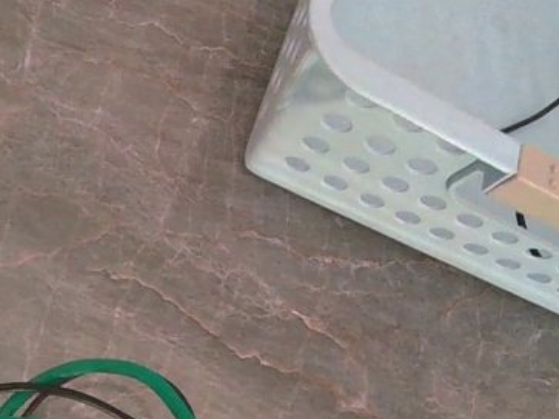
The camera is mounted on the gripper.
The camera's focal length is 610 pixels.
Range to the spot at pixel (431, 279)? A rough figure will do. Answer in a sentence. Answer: In camera coordinates, the spot at pixel (431, 279) has a depth of 24 cm.
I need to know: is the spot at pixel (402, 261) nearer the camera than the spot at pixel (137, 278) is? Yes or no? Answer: No
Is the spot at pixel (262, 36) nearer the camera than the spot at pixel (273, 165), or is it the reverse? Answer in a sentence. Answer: Between the spot at pixel (273, 165) and the spot at pixel (262, 36), the nearer to the camera turns out to be the spot at pixel (273, 165).
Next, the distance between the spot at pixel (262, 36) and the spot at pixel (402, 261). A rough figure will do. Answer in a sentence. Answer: The Euclidean distance from the spot at pixel (262, 36) to the spot at pixel (402, 261) measures 11 cm.
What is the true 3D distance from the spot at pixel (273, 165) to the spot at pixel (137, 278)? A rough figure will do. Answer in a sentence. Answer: From the spot at pixel (273, 165) to the spot at pixel (137, 278) it is 6 cm.
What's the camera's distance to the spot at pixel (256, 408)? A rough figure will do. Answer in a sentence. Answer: The image puts the spot at pixel (256, 408) at a depth of 19 cm.
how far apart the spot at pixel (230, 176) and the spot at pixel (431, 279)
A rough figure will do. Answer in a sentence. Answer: In the real scene, the spot at pixel (230, 176) and the spot at pixel (431, 279) are separated by 9 cm, point to point.
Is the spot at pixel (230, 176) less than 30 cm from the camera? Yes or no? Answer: Yes
